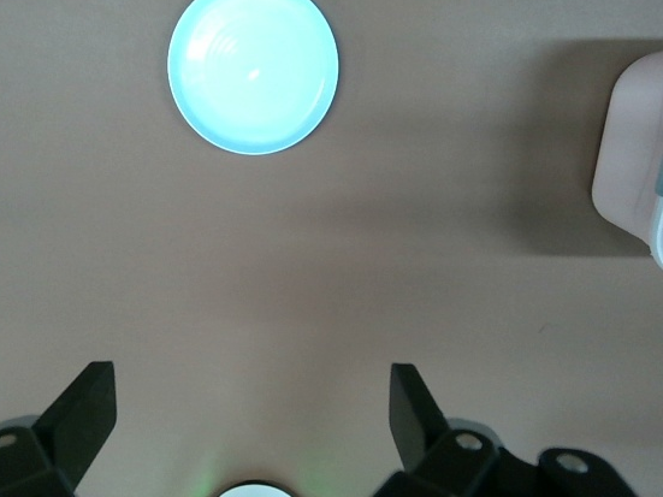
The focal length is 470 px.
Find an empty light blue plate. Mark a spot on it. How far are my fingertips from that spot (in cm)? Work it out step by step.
Where the fingertips would meet: at (252, 389), depth ≈ 16.4 cm
Empty light blue plate: at (253, 64), depth ≈ 51.5 cm
Ahead = object depth - fingertip depth = 51.5 - 16.4 = 35.1 cm
Right of the fingertips ≈ -2.1 cm
Down from the fingertips ≈ -22.7 cm
Distance = √(ahead² + right² + down²) = √(35.1² + (-2.1)² + (-22.7)²) = 41.9 cm
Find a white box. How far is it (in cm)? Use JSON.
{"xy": [627, 160], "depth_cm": 48.2}
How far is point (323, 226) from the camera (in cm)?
57.4
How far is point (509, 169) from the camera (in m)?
0.56
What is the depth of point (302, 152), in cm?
54.9
